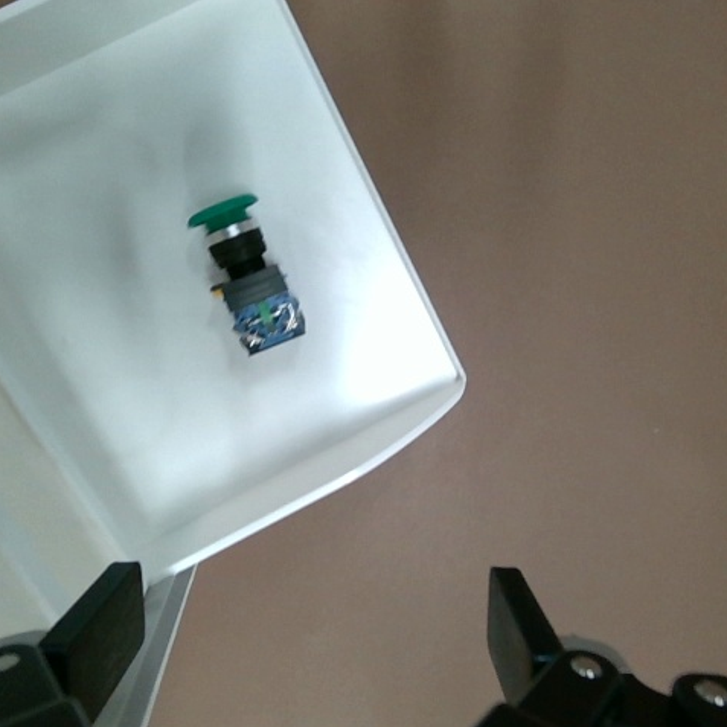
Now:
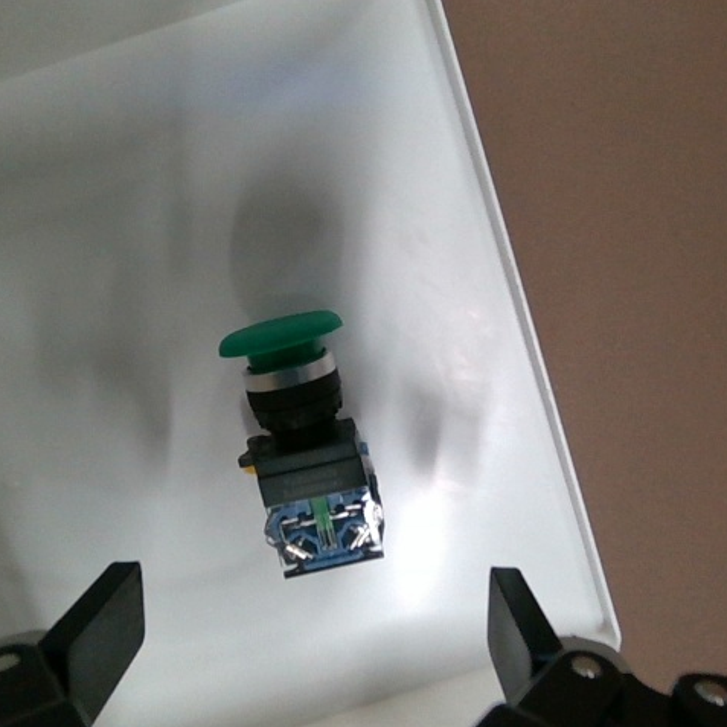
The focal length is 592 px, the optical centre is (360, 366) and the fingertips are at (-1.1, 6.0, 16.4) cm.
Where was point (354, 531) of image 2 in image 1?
[285, 321]
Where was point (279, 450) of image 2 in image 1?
[232, 277]
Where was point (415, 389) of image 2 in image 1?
[309, 240]
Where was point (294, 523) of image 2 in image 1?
[250, 321]
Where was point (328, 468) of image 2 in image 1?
[264, 283]
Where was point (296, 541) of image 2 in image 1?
[253, 332]
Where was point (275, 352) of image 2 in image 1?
[221, 219]
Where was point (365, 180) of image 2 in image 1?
[257, 115]
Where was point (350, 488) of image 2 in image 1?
[279, 293]
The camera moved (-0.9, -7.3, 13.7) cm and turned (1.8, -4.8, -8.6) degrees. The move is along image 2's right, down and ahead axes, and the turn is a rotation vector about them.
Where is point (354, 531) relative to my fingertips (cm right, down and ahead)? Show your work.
In image 1: (285, 321)
Lens distortion: small
Without the rotation = (285, 321) rotated by (-1.8, 4.8, 8.6) degrees = (341, 333)
Shift in y = 333 − 531 = -198 px
Pixels from centre = 333 − 366 = -33 px
Depth = (focal length × move down − pixels from centre × move ahead) ÷ shift = (592 × (-7.3) − (-33) × 13.7) ÷ (-198) = (-4321.6 − (-452.1)) ÷ (-198) = -3869.5 ÷ (-198) = 19.5 cm
Right of the camera = (x − centre x) × depth ÷ focal length = (354 − 360) × 19.5 ÷ 592 = -0.2 cm
Down from the camera = (y − centre y) × depth ÷ focal length = (531 − 366) × 19.5 ÷ 592 = 5.4 cm
Offset = (right, down, depth) − fingertips = (-0.2, 5.4, 19.5) − (-1.1, 6.0, 16.4) = (0.9, -0.6, 3.1) cm
Would the fingertips close on that exact spot? no
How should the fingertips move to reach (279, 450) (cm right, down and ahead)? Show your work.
In image 1: (232, 277)
Lens distortion: small
Without the rotation = (232, 277) rotated by (-1.8, 4.8, 8.6) degrees = (296, 283)
Shift in y = 283 − 450 = -167 px
Pixels from centre = 283 − 366 = -83 px
Depth = (focal length × move down − pixels from centre × move ahead) ÷ shift = (592 × (-7.3) − (-83) × 13.7) ÷ (-167) = (-4321.6 − (-1137.1)) ÷ (-167) = -3184.5 ÷ (-167) = 19.1 cm
Right of the camera = (x − centre x) × depth ÷ focal length = (279 − 360) × 19.1 ÷ 592 = -2.6 cm
Down from the camera = (y − centre y) × depth ÷ focal length = (450 − 366) × 19.1 ÷ 592 = 2.7 cm
Offset = (right, down, depth) − fingertips = (-2.6, 2.7, 19.1) − (-1.1, 6.0, 16.4) = (-1.5, -3.3, 2.7) cm
Would the fingertips close on that exact spot? no
